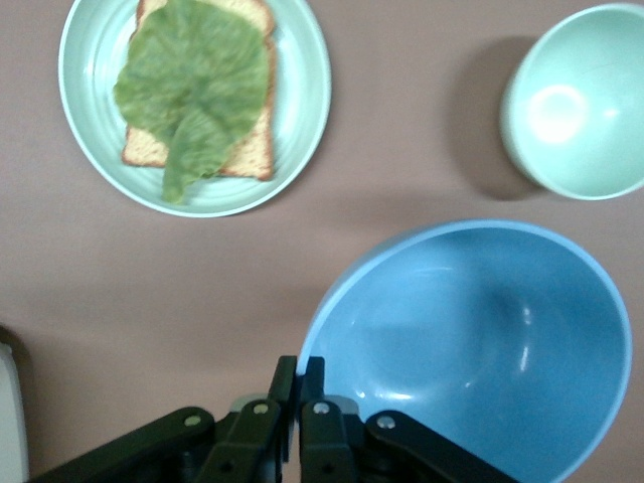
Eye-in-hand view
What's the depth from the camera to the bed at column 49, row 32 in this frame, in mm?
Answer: The camera can't see the bed from here.
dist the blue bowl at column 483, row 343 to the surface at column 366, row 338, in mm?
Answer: It comes to 59 mm.
